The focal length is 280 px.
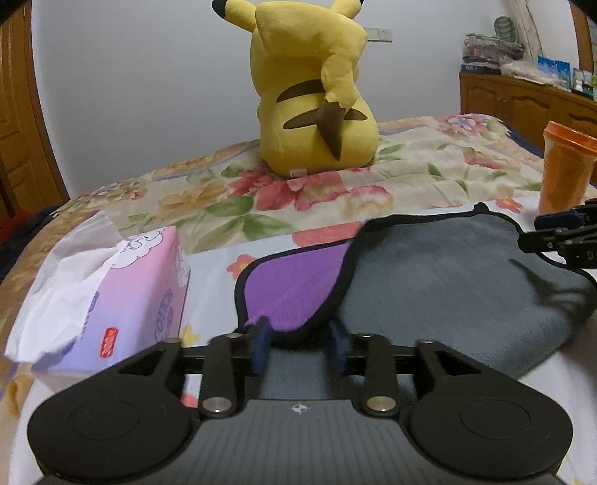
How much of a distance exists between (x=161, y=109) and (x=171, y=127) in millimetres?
123

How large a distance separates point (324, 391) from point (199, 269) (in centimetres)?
18.2

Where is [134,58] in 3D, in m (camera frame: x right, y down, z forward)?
(-0.866, -1.033, 0.950)

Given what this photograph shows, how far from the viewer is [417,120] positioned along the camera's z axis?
746 millimetres

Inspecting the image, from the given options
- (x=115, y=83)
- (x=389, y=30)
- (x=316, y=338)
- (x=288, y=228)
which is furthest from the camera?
(x=389, y=30)

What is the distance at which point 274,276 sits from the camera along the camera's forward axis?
0.785 feet

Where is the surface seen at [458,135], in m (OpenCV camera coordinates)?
(0.458, -0.358, 0.660)

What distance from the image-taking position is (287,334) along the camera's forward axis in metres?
0.170

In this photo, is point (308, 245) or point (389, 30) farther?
point (389, 30)

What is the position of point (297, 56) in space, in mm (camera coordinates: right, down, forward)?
(-8, -340, 377)

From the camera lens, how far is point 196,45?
1.011 meters

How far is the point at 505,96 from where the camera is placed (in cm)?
102.1

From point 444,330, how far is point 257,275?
15.9 centimetres

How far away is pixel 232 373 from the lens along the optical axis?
74mm

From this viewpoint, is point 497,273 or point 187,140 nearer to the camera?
point 497,273

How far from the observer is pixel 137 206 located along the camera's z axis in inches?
19.52

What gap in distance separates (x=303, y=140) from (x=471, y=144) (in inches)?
19.88

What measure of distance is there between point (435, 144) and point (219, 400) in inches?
27.79

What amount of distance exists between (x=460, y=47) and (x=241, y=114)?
148.5cm

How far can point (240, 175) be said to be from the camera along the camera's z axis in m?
0.546

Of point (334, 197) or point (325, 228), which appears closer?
point (325, 228)

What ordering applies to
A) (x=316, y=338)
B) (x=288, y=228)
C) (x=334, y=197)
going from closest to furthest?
(x=316, y=338) → (x=288, y=228) → (x=334, y=197)

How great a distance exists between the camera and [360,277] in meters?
0.215
